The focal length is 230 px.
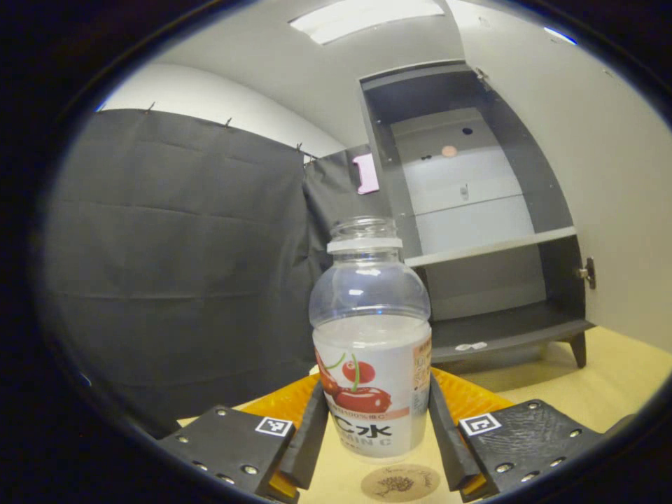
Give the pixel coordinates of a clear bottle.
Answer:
(371, 350)

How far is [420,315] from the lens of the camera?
0.100 metres

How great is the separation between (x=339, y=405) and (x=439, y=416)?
5.7 centimetres

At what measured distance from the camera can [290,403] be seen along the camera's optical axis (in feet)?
0.323

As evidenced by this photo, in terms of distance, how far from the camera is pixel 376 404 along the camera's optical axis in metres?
0.092

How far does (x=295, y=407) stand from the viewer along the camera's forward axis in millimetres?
95

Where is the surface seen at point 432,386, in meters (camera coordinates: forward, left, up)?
(0.101, -0.054, -0.091)

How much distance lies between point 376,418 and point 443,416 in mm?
39

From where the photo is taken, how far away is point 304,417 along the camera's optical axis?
84mm

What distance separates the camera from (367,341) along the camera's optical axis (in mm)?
95

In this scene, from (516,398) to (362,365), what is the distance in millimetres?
390

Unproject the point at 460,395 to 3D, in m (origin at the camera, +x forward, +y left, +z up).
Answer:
(0.083, -0.063, -0.089)

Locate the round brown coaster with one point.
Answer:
[401,483]

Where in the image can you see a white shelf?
[491, 248]

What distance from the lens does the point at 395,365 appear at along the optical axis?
0.091m

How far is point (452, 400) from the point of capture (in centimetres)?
8.2
